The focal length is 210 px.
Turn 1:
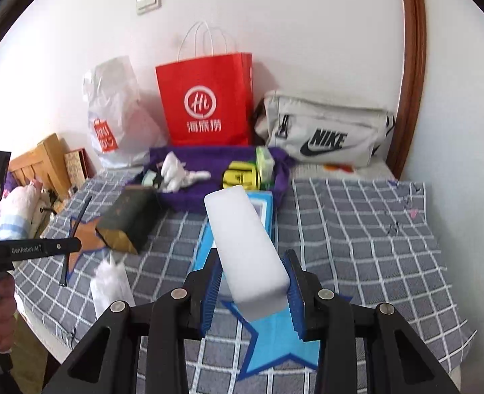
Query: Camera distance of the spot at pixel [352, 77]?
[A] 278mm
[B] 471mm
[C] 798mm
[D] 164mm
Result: [B]
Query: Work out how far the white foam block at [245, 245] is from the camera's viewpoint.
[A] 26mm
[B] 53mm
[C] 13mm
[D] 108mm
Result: [D]
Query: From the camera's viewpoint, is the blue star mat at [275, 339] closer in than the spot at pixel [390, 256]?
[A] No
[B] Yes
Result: [B]
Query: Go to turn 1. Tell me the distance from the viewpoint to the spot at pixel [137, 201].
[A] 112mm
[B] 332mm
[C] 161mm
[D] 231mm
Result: [B]
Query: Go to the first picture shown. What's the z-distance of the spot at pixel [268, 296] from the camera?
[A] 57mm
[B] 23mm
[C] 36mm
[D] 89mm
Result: [D]
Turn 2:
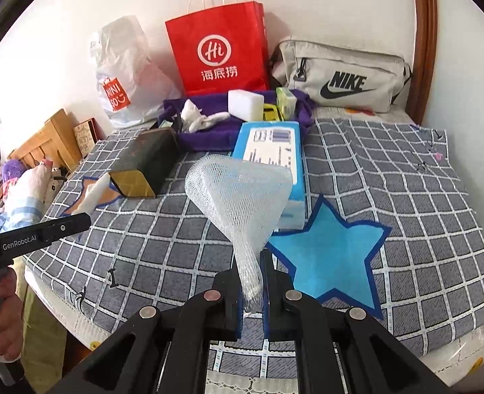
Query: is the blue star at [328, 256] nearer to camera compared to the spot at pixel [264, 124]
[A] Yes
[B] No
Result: [A]
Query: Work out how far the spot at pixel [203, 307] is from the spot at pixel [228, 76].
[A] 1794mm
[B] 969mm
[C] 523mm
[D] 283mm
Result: [C]
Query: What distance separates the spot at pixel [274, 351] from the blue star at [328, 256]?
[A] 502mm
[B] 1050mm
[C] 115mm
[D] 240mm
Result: [C]
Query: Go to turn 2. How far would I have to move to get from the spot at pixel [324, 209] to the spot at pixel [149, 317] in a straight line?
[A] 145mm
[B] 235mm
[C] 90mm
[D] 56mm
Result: [B]
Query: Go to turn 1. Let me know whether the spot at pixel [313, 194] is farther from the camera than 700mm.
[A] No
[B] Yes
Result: [A]
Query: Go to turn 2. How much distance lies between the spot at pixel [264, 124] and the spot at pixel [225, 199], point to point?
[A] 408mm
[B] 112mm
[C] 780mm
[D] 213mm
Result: [D]
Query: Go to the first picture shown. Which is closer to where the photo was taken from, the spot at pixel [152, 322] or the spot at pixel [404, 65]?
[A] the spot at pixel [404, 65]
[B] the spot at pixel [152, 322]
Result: [B]
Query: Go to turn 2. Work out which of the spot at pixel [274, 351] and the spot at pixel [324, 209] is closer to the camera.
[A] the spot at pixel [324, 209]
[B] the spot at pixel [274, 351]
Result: [B]
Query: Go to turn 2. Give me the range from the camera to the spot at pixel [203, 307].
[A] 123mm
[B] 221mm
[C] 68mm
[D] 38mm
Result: [C]
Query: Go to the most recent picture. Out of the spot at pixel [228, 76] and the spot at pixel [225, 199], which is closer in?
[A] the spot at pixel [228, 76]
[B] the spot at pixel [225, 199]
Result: [B]
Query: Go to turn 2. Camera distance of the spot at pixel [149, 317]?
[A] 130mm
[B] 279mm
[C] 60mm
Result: [C]
